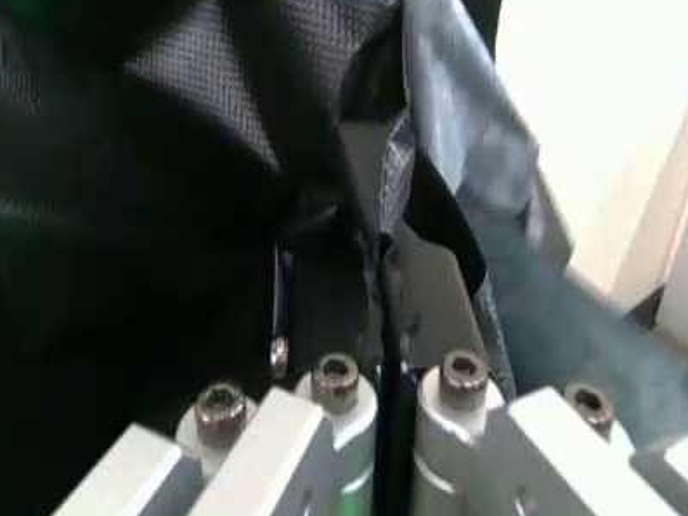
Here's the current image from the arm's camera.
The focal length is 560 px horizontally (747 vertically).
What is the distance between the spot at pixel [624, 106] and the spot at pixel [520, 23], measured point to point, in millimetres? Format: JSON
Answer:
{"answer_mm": 196}
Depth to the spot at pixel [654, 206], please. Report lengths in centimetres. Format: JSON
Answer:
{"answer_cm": 68}
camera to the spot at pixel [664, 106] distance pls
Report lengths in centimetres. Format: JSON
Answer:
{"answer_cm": 60}
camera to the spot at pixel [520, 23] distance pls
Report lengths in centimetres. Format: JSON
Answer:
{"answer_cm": 42}
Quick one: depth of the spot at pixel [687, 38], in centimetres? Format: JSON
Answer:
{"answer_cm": 57}
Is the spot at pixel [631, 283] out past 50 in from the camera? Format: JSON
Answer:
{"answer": false}
